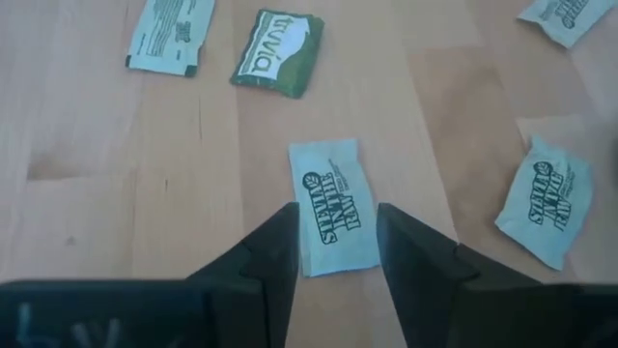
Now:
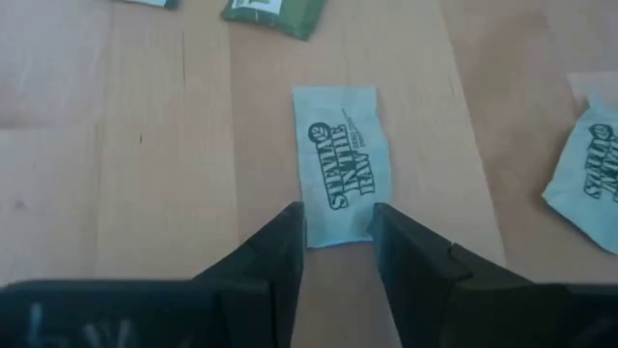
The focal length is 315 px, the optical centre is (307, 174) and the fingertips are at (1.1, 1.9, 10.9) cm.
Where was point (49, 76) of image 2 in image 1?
[93, 135]
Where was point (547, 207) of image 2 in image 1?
[499, 232]
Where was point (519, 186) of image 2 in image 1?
[476, 215]
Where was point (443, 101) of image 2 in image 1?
[413, 147]
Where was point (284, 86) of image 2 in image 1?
[281, 140]
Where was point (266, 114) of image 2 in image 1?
[269, 166]
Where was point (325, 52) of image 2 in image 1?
[314, 110]
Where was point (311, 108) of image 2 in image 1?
[304, 160]
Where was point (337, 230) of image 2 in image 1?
[328, 261]
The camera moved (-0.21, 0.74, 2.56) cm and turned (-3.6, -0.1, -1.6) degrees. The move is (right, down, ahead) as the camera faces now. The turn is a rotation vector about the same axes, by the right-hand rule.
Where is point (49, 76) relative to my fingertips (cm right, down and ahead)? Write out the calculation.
In image 1: (93, 135)
Lens distortion: small
With the camera's turn undone = (93, 135) rotated by (3.6, 0.1, 1.6) degrees = (93, 109)
Parallax in x = 93 - 49 = 44 px
Pixels from centre = 93 - 307 = -214 px
Depth = (focal length * move right - pixels from centre * move ahead) / parallax = (315 * (-0.21) - (-214) * 2.56) / 44 = (-66.15 - (-547.84)) / 44 = 481.69 / 44 = 10.9 cm
Right of the camera = (x - centre x) * depth / focal length = (49 - 307) * 10.9 / 315 = -8.9 cm
Down from the camera = (y - centre y) * depth / focal length = (76 - 174) * 10.9 / 315 = -3.4 cm
From the fingertips = (right, down, depth) - fingertips = (-8.9, -3.4, 10.9) - (1.1, 1.9, 10.9) = (-10.0, -5.3, 0.0) cm
Between the fingers? no
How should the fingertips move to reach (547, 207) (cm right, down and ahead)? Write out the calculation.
In image 1: (499, 232)
Lens distortion: small
With the camera's turn undone = (499, 232) rotated by (3.6, 0.1, 1.6) degrees = (496, 217)
Parallax in x = 496 - 547 = -51 px
Pixels from centre = 496 - 307 = 189 px
Depth = (focal length * move right - pixels from centre * move ahead) / parallax = (315 * (-0.21) - 189 * 2.56) / (-51) = (-66.15 - 483.84) / (-51) = -549.99 / (-51) = 10.8 cm
Right of the camera ~ 8.4 cm
Down from the camera ~ 1.1 cm
From the fingertips = (right, down, depth) - fingertips = (8.4, 1.1, 10.8) - (1.1, 1.9, 10.9) = (7.3, -0.8, -0.1) cm
Between the fingers? no
